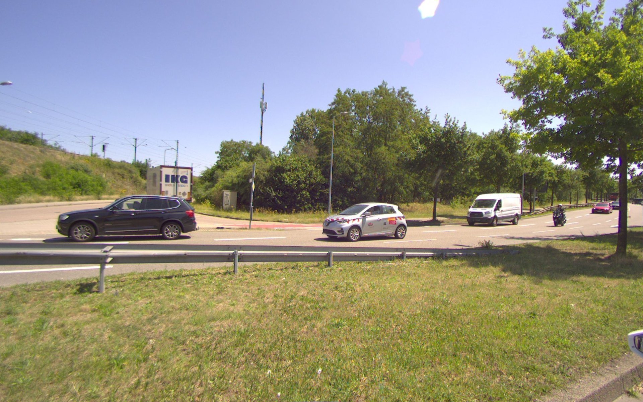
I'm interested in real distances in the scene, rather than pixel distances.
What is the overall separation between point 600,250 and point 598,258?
1600 millimetres

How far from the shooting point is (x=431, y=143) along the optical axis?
26505 mm

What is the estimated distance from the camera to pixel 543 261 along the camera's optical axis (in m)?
8.09

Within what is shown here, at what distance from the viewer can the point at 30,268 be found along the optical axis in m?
6.69

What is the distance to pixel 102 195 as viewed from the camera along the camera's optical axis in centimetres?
3957

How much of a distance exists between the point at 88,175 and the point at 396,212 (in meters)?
41.1

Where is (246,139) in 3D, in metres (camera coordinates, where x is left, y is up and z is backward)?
(12.16, 9.74, -51.91)

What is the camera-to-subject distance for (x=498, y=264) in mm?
7448

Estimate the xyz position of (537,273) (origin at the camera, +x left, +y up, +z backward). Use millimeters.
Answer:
(-4261, -1351, -6572)

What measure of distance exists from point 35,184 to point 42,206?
382 inches

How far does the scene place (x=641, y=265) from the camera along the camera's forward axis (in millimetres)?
7581

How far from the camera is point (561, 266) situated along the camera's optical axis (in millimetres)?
7519

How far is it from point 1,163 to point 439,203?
1913 inches

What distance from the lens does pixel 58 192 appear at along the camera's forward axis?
34748 millimetres

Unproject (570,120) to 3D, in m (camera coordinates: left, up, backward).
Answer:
(-6.53, 2.11, -8.75)

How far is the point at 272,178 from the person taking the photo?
31483 mm

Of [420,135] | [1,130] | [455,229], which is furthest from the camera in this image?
[1,130]

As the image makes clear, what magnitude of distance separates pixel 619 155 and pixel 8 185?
1575 inches

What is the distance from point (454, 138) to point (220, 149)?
35380mm

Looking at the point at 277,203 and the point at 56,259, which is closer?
the point at 56,259

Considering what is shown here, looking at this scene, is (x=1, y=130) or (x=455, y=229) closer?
(x=455, y=229)

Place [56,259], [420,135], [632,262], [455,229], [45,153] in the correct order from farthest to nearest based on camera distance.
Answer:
[45,153] → [420,135] → [455,229] → [632,262] → [56,259]

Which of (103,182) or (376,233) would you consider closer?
(376,233)
